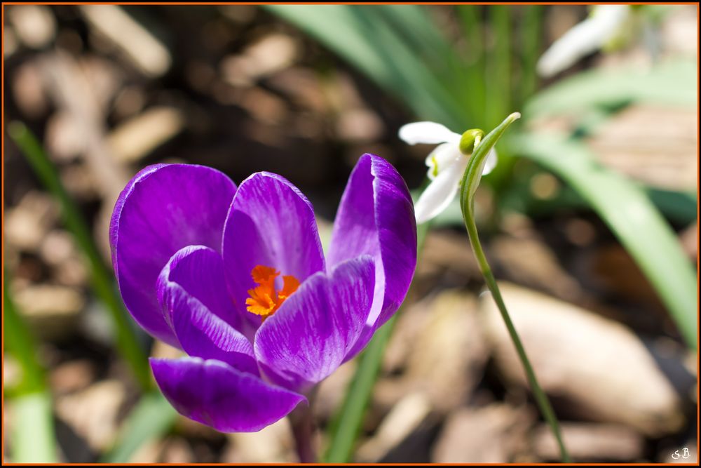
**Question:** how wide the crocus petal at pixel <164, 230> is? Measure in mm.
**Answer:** Width-wise, the crocus petal at pixel <164, 230> comes in at 20 millimeters.

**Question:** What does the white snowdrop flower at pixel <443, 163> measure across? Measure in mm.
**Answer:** Side to side, the width of the white snowdrop flower at pixel <443, 163> is about 19 millimeters.

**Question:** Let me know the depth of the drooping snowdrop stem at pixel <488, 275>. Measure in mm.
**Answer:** Measured from the camera, the drooping snowdrop stem at pixel <488, 275> is 179 millimeters away.

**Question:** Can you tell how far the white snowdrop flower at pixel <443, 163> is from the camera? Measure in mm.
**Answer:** The camera is separated from the white snowdrop flower at pixel <443, 163> by 200 millimeters.

